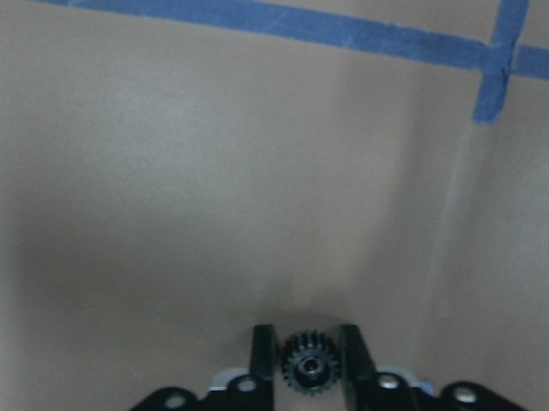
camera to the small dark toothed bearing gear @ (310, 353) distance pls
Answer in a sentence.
The distance from the camera to the small dark toothed bearing gear @ (310, 353) is 5.7 inches.
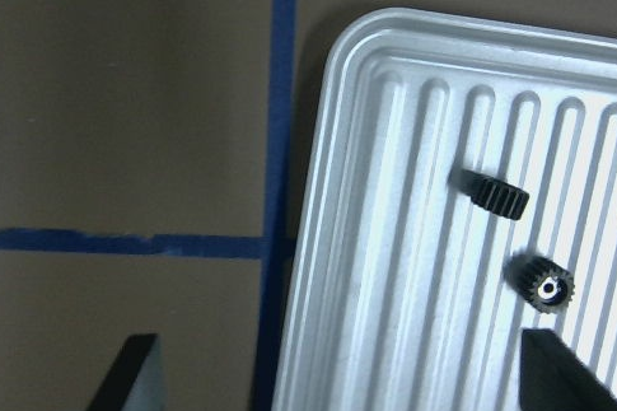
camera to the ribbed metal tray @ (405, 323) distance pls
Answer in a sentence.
The distance from the camera to the ribbed metal tray @ (405, 323) is 9.7 inches.
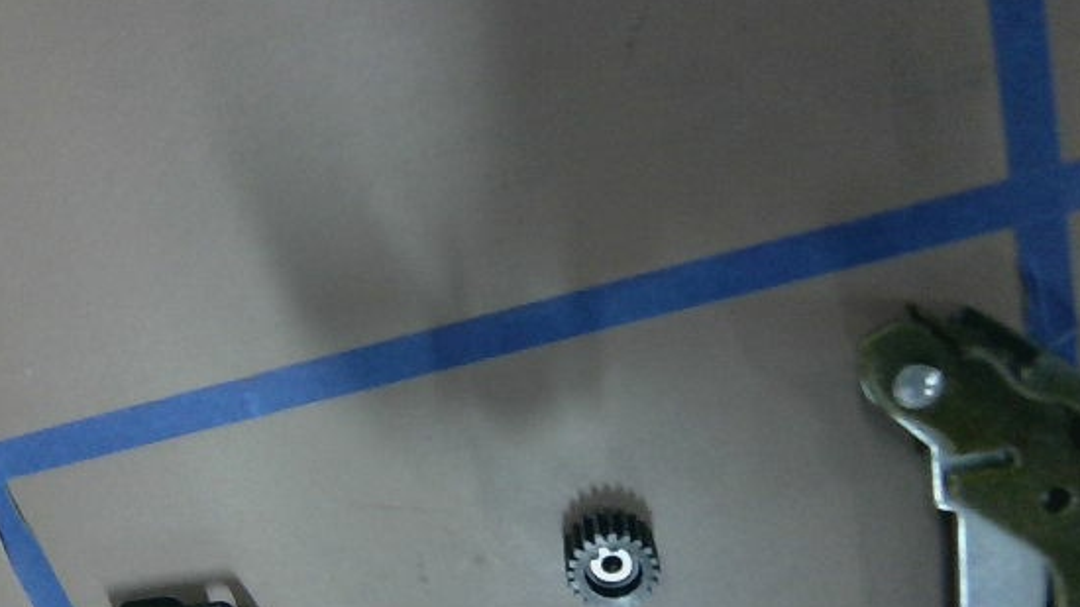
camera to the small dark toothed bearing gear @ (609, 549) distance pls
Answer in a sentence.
The distance from the camera to the small dark toothed bearing gear @ (609, 549) is 8.1 inches.
